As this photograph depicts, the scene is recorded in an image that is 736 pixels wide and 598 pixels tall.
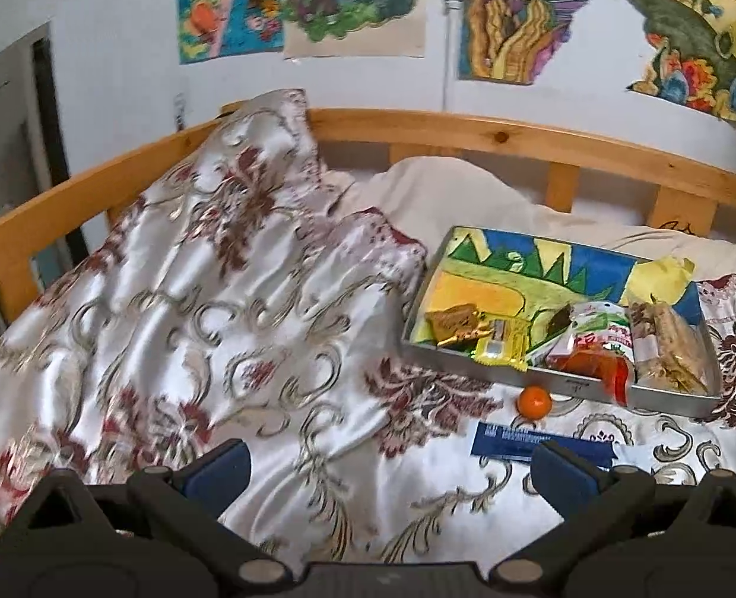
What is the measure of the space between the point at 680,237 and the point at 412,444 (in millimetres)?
543

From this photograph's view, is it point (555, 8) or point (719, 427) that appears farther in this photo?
point (555, 8)

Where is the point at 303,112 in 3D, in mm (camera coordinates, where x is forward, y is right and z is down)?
(656, -106, -299)

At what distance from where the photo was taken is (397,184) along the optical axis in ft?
2.054

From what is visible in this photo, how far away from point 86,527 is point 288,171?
0.586 metres

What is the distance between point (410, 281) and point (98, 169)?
411 millimetres

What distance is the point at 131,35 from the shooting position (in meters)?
0.754

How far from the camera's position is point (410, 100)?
70.5cm

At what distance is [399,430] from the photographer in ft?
1.254

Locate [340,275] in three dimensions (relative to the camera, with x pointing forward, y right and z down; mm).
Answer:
(512, -32, -28)

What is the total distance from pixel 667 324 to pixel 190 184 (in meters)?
0.564

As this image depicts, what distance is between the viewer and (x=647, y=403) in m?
0.366

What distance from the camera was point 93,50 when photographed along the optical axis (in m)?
0.790

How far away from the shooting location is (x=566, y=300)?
0.520 metres

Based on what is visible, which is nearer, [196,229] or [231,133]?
[196,229]

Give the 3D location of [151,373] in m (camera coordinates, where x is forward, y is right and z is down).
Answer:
(0.326, -0.179, 0.057)

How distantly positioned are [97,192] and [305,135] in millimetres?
312

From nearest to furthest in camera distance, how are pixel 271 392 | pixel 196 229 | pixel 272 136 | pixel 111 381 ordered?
pixel 111 381 < pixel 271 392 < pixel 196 229 < pixel 272 136

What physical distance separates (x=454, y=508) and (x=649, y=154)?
0.604m

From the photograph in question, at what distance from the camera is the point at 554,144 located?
0.611 m

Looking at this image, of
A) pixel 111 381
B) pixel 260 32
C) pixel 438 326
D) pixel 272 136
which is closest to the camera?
pixel 111 381

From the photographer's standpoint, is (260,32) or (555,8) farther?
(260,32)

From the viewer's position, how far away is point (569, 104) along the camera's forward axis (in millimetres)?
627
